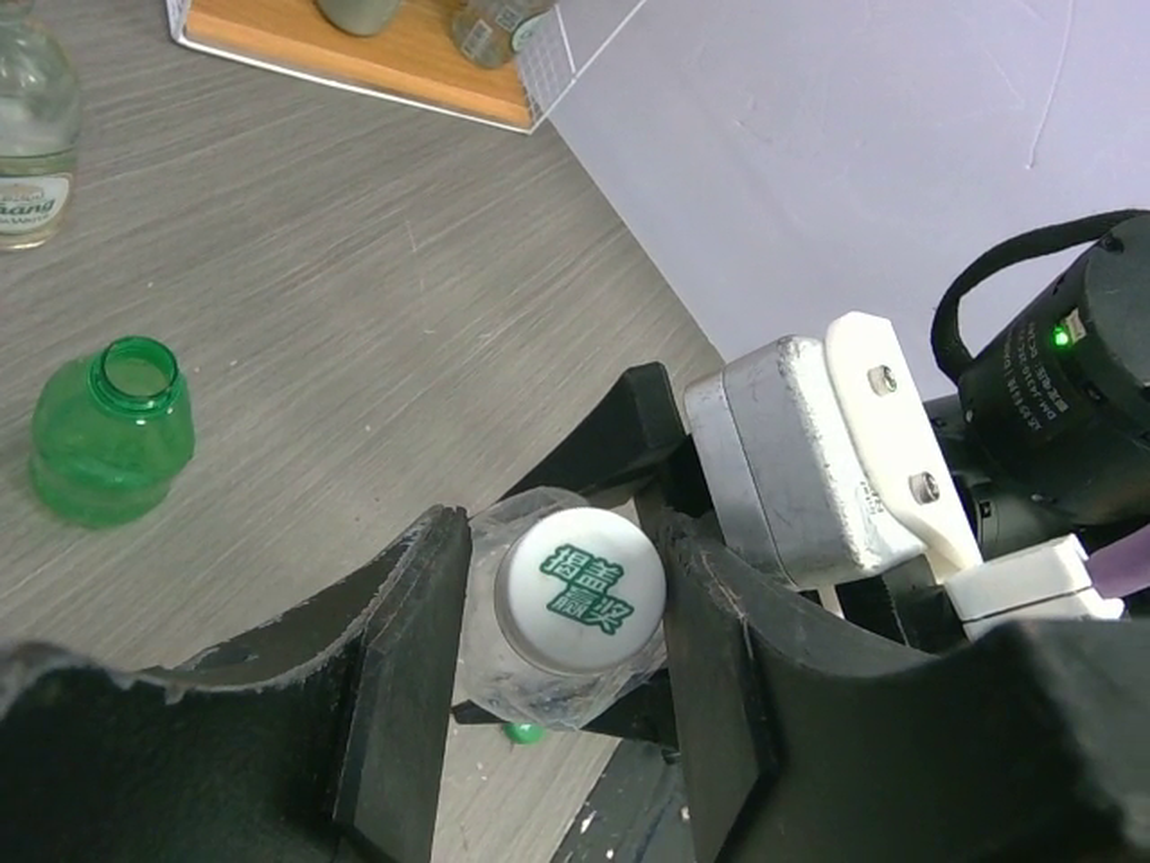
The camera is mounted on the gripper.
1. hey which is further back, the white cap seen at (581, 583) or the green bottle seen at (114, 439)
the green bottle
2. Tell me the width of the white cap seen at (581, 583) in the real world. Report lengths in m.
0.030 m
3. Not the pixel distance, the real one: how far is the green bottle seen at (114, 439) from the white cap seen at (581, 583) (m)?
0.234 m
